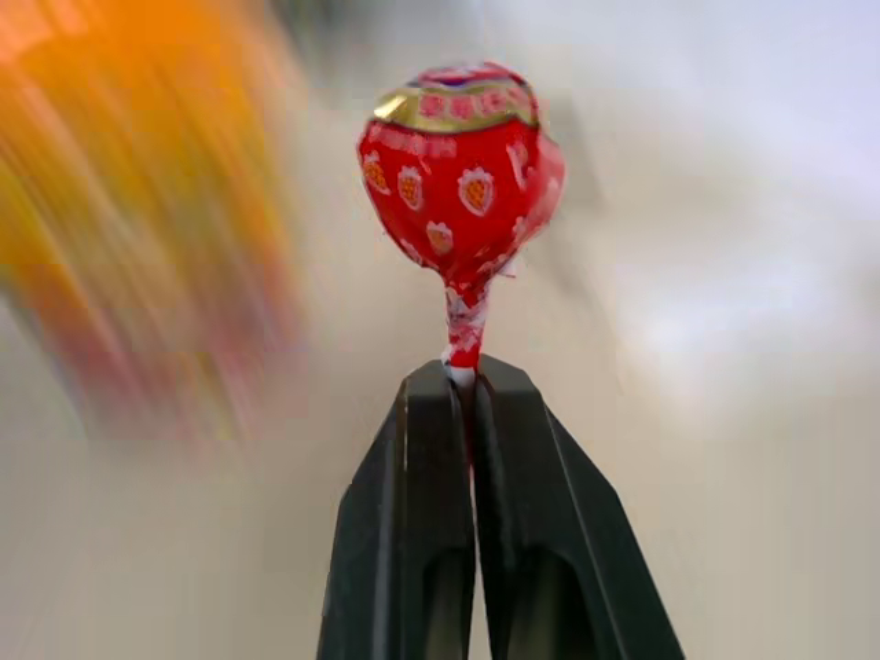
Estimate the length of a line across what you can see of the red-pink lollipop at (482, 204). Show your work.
Actual span ≈ 2.8 cm
Endpoints: (398, 245), (564, 165)
Apparent span = sqrt((564 - 398)^2 + (245 - 165)^2) = 184 px
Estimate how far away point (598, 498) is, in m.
0.064
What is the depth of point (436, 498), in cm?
6.2
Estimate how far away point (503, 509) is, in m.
0.064
